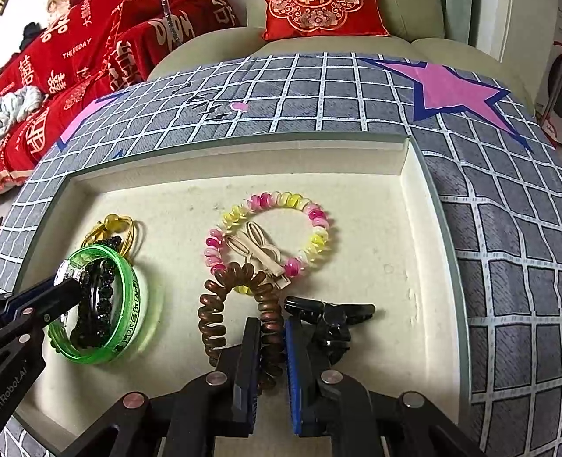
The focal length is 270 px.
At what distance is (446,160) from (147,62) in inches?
34.88

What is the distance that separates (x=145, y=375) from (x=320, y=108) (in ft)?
0.827

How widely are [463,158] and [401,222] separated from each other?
3.97 inches

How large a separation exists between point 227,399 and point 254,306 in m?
0.071

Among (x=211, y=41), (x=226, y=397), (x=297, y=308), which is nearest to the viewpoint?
(x=226, y=397)

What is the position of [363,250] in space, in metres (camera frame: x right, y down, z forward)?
(0.046, 0.012, 0.147)

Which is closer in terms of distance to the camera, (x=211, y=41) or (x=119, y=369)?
(x=119, y=369)

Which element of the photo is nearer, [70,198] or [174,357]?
[174,357]

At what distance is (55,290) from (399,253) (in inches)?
7.97

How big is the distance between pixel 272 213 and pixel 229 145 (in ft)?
0.178

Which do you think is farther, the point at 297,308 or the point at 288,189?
the point at 288,189

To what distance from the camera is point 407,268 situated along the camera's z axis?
13.8cm

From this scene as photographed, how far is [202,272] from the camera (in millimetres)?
151

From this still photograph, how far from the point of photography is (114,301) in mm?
140

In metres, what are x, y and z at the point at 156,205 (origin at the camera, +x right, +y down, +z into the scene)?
(-0.094, -0.019, 0.188)

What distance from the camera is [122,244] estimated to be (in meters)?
0.166

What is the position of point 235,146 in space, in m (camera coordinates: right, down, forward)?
(-0.030, -0.055, 0.172)

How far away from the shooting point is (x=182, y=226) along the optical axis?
173 mm

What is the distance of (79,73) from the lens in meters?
1.100

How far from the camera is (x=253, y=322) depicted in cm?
10.6

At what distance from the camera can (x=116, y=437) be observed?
0.140ft

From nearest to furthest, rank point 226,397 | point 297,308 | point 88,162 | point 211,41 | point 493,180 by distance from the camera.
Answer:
point 226,397 < point 297,308 < point 493,180 < point 88,162 < point 211,41

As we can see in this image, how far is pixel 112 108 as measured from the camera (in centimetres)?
35.4
